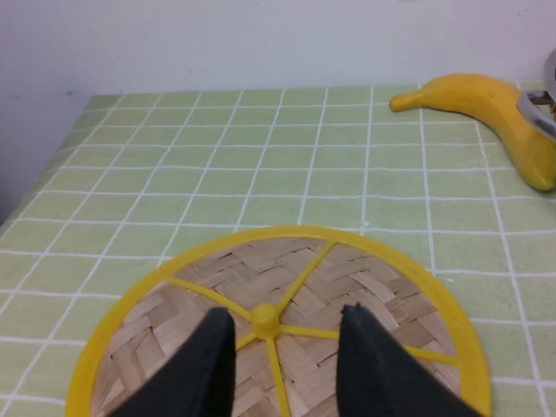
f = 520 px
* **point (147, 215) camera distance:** 40 centimetres
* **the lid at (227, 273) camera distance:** 33 centimetres
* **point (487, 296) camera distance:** 31 centimetres
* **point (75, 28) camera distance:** 53 centimetres
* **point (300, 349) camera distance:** 27 centimetres
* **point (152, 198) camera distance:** 41 centimetres
